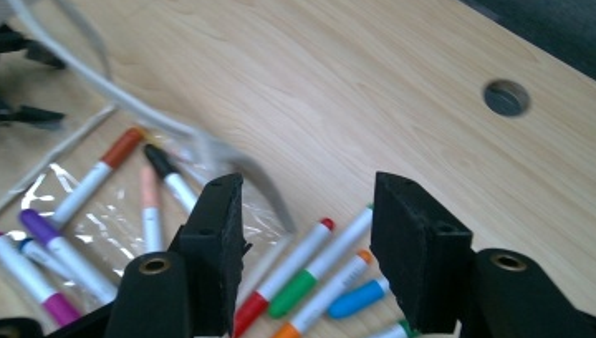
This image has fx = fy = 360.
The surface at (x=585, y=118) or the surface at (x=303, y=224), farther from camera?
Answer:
surface at (x=585, y=118)
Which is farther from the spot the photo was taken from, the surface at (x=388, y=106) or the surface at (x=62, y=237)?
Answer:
surface at (x=388, y=106)
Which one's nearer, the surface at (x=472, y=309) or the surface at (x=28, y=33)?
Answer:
surface at (x=472, y=309)
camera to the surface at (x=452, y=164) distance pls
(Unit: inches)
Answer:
14.3
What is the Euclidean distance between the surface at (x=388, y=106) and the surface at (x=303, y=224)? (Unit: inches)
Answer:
6.2
